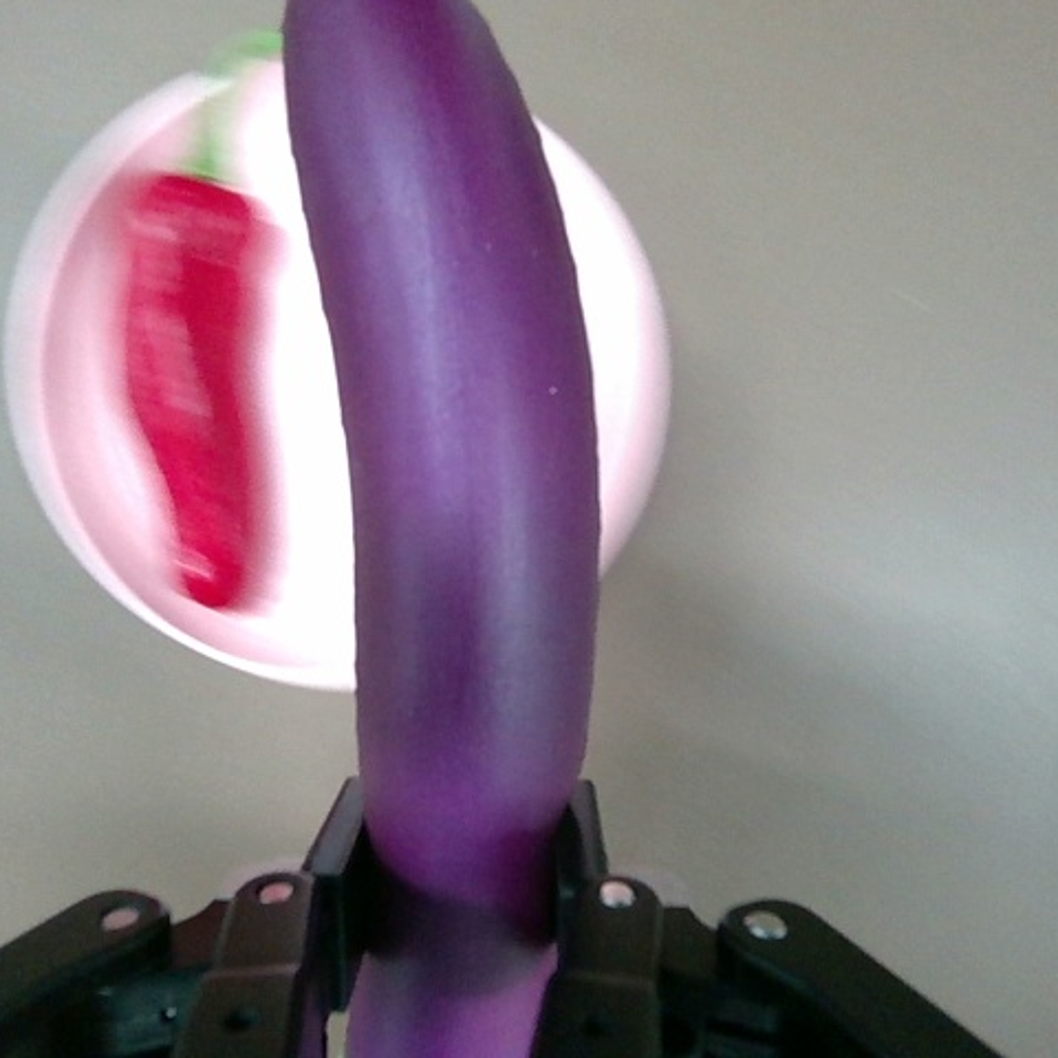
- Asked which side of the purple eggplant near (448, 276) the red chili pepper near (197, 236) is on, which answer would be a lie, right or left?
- right
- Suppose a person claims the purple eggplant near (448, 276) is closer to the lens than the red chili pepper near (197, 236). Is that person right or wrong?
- right
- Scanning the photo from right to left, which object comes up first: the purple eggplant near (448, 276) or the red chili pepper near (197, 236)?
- the purple eggplant
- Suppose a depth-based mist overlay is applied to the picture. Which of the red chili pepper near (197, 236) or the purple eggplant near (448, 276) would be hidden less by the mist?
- the purple eggplant
